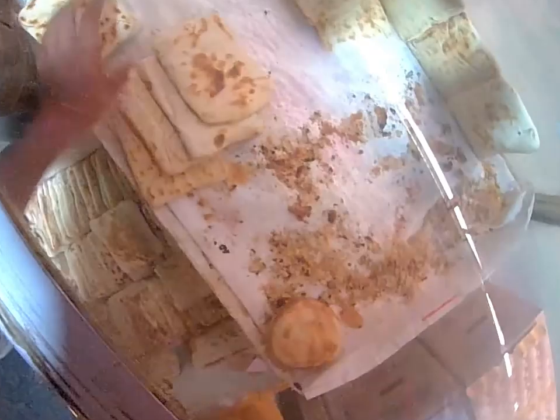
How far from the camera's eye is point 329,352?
1.518 ft

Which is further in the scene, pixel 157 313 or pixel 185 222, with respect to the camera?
pixel 157 313

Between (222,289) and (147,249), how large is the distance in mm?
326

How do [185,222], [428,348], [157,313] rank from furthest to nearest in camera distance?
[428,348], [157,313], [185,222]

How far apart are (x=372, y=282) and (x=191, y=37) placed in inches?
16.70

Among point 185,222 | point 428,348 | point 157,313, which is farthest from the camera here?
point 428,348

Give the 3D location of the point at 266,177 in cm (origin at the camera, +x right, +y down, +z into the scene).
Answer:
(-1.8, -4.4, 49.3)

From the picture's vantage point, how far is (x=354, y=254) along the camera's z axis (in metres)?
0.520

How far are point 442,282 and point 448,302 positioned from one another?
0.124 ft

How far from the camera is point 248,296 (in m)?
0.498

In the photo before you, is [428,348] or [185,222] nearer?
[185,222]

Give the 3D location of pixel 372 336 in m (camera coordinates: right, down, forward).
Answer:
(0.139, 0.181, 0.491)

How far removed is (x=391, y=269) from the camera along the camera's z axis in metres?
0.513

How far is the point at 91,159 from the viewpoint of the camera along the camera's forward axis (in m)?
0.683

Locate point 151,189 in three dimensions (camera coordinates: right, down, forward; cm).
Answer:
(-16.5, -2.7, 44.2)

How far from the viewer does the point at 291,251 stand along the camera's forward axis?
1.666ft

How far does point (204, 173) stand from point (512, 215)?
47.3cm

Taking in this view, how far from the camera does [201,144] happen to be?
43.9 cm

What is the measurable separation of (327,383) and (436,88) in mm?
467

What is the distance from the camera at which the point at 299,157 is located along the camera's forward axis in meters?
0.496

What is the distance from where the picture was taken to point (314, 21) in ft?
1.581

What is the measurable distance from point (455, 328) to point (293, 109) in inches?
31.78
